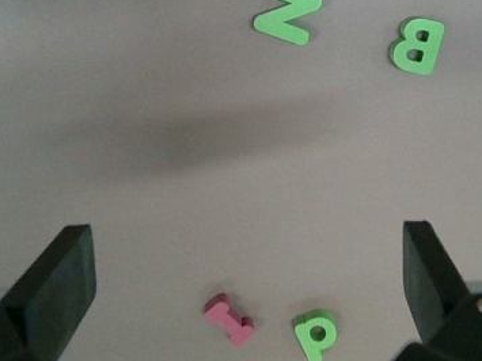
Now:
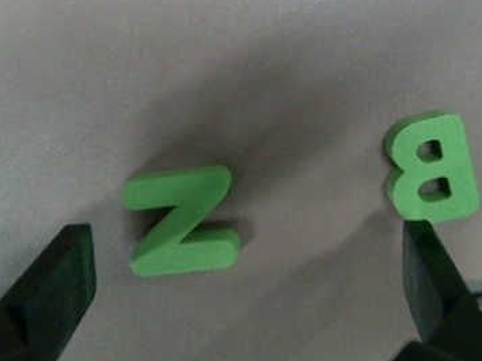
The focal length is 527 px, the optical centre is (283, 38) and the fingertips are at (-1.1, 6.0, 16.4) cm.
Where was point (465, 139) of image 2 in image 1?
[441, 37]
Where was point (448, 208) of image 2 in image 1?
[417, 66]
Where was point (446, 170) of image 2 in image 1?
[425, 48]
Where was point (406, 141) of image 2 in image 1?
[413, 26]
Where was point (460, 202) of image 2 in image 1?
[423, 66]
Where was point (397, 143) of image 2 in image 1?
[408, 25]
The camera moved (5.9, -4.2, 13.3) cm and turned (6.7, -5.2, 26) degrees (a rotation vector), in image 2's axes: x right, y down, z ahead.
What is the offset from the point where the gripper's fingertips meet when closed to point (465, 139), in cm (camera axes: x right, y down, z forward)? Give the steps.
In image 1: (441, 37)
Lens distortion: small
Without the rotation = (441, 37) rotated by (-6.7, 5.2, -26) degrees = (490, 15)
Shift in y = 15 - 139 = -124 px
Pixels from centre = 15 - 38 = -23 px
Depth = (focal length × move down - pixels from centre × move ahead) / shift = (527 × (-4.2) - (-23) × 13.3) / (-124) = (-2213.4 - (-305.9)) / (-124) = -1907.5 / (-124) = 15.4 cm
Right of the camera = (x - centre x) × depth / focal length = (465 - 283) × 15.4 / 527 = 5.3 cm
Down from the camera = (y - centre y) × depth / focal length = (139 - 38) × 15.4 / 527 = 3.0 cm
Offset = (right, down, depth) - fingertips = (5.3, 3.0, 15.4) - (-1.1, 6.0, 16.4) = (6.4, -3.0, -1.0) cm
If I closed now, would that point be between the fingertips? no
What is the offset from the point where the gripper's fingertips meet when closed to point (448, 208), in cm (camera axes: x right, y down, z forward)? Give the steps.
In image 1: (417, 66)
Lens distortion: small
Without the rotation = (417, 66) rotated by (-6.7, 5.2, -26) degrees = (481, 53)
Shift in y = 53 - 208 = -155 px
Pixels from centre = 53 - 38 = 15 px
Depth = (focal length × move down - pixels from centre × move ahead) / shift = (527 × (-4.2) - 15 × 13.3) / (-155) = (-2213.4 - 199.5) / (-155) = -2412.9 / (-155) = 15.6 cm
Right of the camera = (x - centre x) × depth / focal length = (448 - 283) × 15.6 / 527 = 4.9 cm
Down from the camera = (y - centre y) × depth / focal length = (208 - 38) × 15.6 / 527 = 5.0 cm
Offset = (right, down, depth) - fingertips = (4.9, 5.0, 15.6) - (-1.1, 6.0, 16.4) = (6.0, -1.0, -0.8) cm
If I closed now, would that point be between the fingertips? no
